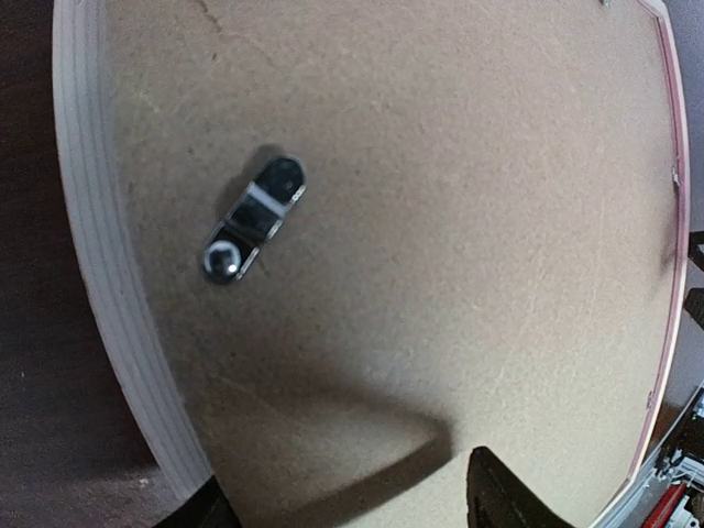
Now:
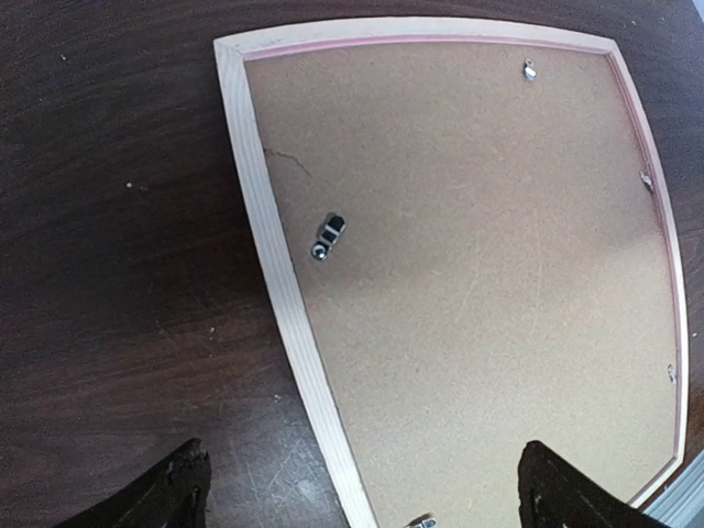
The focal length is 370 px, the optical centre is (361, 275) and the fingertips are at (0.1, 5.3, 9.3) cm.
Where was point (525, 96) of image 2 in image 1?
[599, 25]
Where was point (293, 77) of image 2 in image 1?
out of view
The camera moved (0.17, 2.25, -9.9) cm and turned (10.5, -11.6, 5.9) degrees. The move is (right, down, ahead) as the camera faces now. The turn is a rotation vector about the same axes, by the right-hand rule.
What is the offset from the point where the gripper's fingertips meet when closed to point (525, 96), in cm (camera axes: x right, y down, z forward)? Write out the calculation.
In image 1: (599, 25)
Lens distortion: too large to triangulate
Depth by eye ≈ 22.1 cm
Right of the camera ≈ 11.5 cm
Down from the camera ≈ -12.5 cm
Offset = (right, down, depth) − fingertips = (11.5, -12.5, 22.1) − (0.1, 5.3, 9.3) = (11.4, -17.8, 12.8) cm
If I closed now, would that point be between the fingertips? no
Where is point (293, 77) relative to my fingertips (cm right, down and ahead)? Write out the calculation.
In image 1: out of view, so can't triangulate
Depth by eye ≈ 18.5 cm
Right of the camera ≈ -3.8 cm
Down from the camera ≈ -11.1 cm
Offset = (right, down, depth) − fingertips = (-3.8, -11.1, 18.5) − (0.1, 5.3, 9.3) = (-3.9, -16.4, 9.2) cm
If I closed now, would that point be between the fingertips? no
